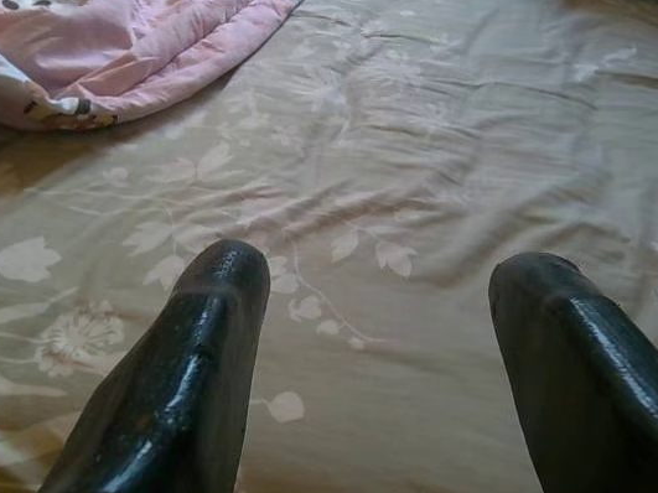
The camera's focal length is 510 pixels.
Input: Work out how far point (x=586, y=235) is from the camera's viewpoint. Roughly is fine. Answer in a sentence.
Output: Measured from the camera, point (x=586, y=235) is 432mm away.
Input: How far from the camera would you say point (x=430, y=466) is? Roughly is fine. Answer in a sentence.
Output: In this image, the depth of point (x=430, y=466) is roughly 298mm.
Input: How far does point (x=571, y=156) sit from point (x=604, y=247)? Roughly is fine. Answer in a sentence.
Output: A straight line from point (x=604, y=247) to point (x=571, y=156) would be 130mm long.
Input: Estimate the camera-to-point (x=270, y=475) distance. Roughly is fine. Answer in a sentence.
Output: Point (x=270, y=475) sits 296mm from the camera.
